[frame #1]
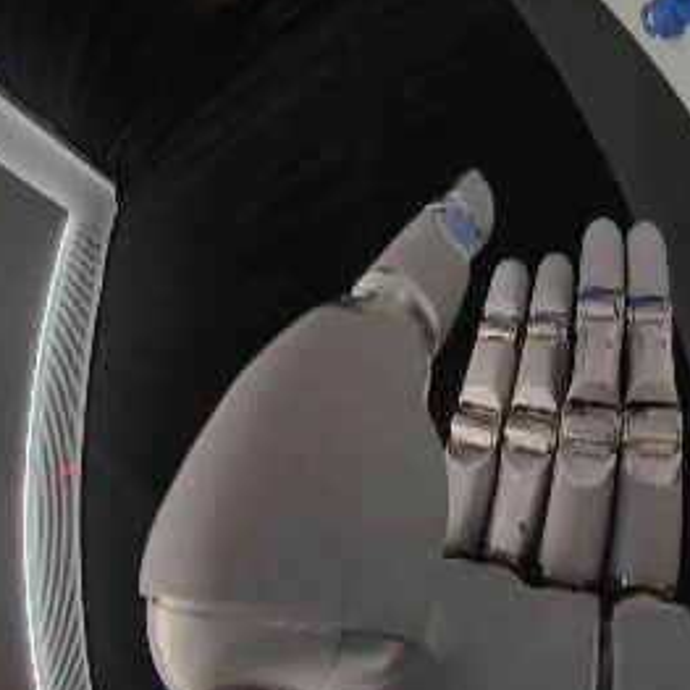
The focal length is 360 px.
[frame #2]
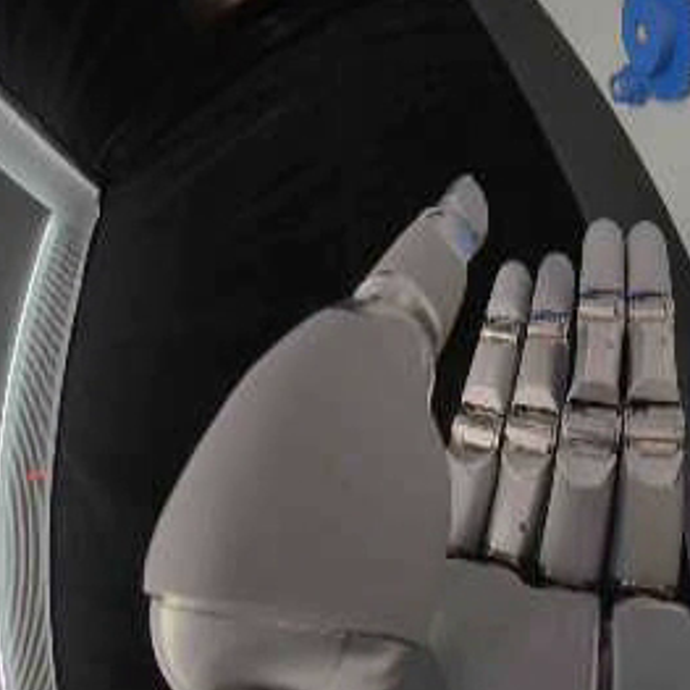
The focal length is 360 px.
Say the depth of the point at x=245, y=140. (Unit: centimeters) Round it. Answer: 124 cm.
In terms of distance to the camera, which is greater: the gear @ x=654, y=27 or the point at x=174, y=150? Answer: The point at x=174, y=150.
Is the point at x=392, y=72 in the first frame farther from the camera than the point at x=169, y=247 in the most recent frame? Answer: No.
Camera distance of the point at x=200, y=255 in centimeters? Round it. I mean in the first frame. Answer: 123 cm.
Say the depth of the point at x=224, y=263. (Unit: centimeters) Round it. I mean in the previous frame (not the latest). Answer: 115 cm.
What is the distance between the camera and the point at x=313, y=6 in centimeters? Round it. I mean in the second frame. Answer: 119 cm.
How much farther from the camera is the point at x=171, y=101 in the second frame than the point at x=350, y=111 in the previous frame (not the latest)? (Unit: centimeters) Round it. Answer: 43 cm.
